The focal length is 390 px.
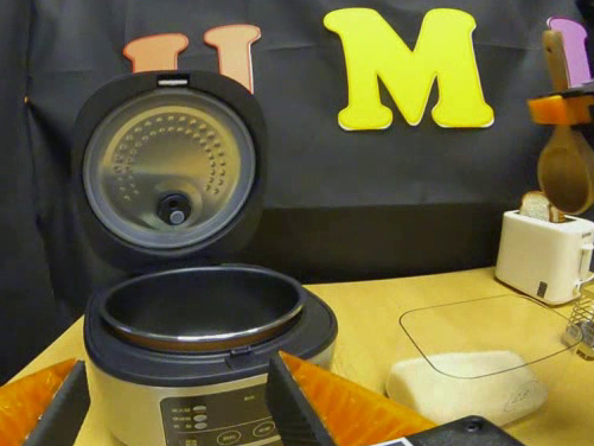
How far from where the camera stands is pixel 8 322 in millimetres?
657

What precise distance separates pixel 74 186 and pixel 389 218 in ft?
1.905

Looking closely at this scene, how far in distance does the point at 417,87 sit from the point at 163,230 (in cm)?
56.9

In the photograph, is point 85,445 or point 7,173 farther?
point 7,173

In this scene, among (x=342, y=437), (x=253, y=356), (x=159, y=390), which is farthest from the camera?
(x=253, y=356)

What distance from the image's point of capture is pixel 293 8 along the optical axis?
671mm

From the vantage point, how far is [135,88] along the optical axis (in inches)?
12.24

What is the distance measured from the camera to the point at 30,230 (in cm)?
70.5

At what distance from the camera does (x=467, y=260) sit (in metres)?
0.784

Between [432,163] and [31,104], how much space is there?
89.8 centimetres

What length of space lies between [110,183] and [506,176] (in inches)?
28.61

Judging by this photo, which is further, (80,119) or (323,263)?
(323,263)

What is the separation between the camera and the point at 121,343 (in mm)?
250

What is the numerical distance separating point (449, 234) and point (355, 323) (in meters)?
0.319

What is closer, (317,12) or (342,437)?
(342,437)

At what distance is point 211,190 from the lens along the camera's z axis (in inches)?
16.26

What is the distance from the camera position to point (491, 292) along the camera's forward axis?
2.175 feet

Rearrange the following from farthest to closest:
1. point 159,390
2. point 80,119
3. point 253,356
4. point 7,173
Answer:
point 7,173 > point 80,119 > point 253,356 > point 159,390

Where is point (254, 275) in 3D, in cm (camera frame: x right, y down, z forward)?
(-4.5, 6.5, 40.4)

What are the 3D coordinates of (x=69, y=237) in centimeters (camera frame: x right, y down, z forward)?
(-52.0, 4.5, 75.1)

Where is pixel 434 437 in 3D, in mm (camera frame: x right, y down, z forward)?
(42, 63, 80)

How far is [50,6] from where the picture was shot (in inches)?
25.62

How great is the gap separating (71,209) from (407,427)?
853mm
